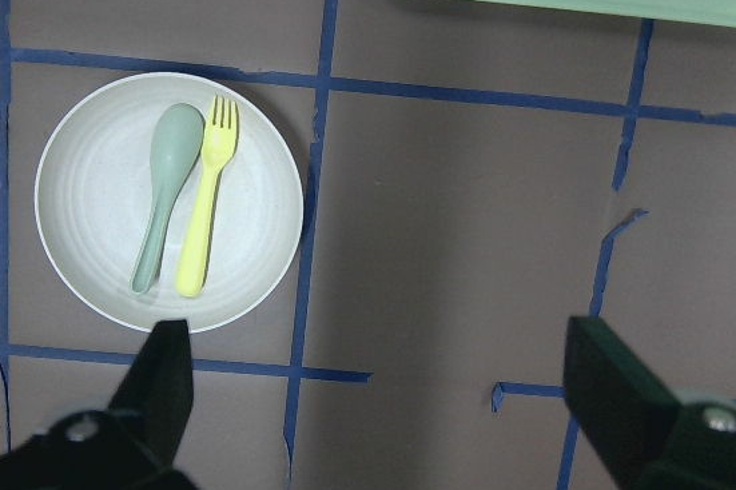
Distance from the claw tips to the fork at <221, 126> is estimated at 329 mm.
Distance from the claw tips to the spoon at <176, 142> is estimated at 347 mm.
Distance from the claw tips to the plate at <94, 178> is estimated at 382 mm.
